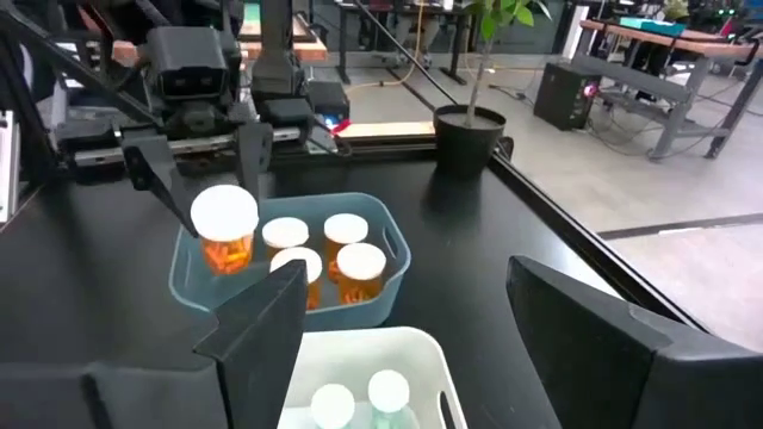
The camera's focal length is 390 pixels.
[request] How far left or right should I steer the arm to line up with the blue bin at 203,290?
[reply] Left 0.188 meters.
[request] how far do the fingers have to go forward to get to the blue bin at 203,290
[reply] 0.236 meters.
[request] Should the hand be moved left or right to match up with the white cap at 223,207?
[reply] Left.
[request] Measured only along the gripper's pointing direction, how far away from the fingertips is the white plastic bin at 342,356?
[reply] 0.130 meters.
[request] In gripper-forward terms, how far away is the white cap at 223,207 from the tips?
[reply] 0.161 meters.
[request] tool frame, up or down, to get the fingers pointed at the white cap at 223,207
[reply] Down.
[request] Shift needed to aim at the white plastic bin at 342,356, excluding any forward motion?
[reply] Left 0.038 meters, then down 0.144 meters.
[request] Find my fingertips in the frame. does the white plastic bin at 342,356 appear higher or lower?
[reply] Lower.
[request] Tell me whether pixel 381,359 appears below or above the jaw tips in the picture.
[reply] Below.
